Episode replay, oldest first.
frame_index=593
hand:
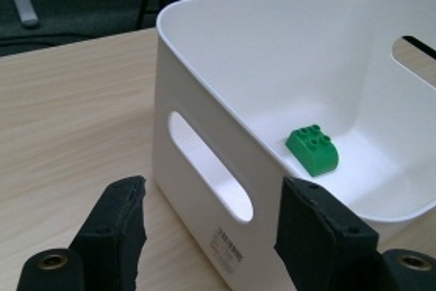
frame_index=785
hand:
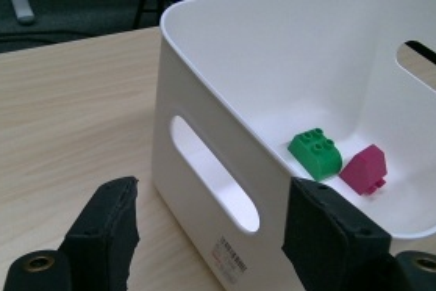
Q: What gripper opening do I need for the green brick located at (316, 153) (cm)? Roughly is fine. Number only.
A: 5
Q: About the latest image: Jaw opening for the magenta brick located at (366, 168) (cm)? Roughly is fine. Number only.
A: 4
